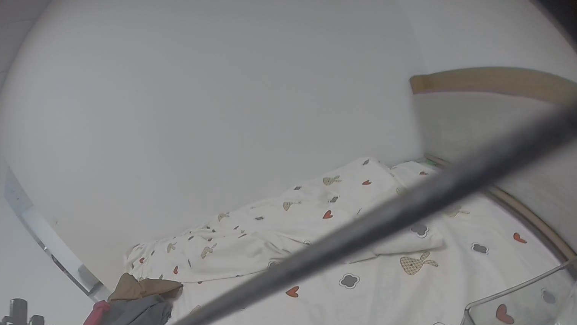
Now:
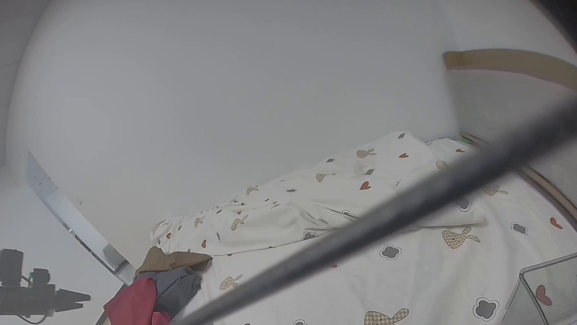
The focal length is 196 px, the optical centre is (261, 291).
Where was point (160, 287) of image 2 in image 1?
[130, 316]
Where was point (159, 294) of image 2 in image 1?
[129, 322]
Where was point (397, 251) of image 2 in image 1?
[356, 279]
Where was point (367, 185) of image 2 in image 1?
[329, 213]
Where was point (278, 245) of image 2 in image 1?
[245, 274]
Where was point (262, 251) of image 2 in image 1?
[230, 280]
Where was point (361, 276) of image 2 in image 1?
[320, 306]
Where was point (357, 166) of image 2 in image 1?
[323, 194]
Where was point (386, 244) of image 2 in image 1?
[346, 272]
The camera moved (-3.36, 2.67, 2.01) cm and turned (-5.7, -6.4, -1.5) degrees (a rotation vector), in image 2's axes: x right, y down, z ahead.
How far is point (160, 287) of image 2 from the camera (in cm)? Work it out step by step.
In image 1: (130, 316)
Lens distortion: too large to triangulate
Depth: about 63.8 cm
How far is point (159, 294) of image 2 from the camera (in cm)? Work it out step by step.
In image 1: (129, 322)
Lens distortion: too large to triangulate
Depth: about 63.4 cm
